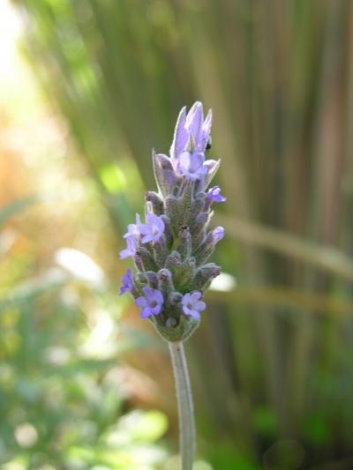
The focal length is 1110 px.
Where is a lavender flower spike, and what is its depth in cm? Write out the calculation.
Pixel: (176, 232)
Edges: (162, 336), (196, 101)
Apparent size = sqrt((196 - 162)^2 + (336 - 101)^2) = 237 px
Physical size ≈ 4.0 cm
Depth = focal length * physical size / apparent size = 1110 * 4.0 / 237 = 18.7 cm
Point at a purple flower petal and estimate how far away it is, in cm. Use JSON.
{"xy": [180, 135], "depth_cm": 18.9}
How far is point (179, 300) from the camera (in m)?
0.186
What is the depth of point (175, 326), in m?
0.187
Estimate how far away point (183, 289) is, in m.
0.188
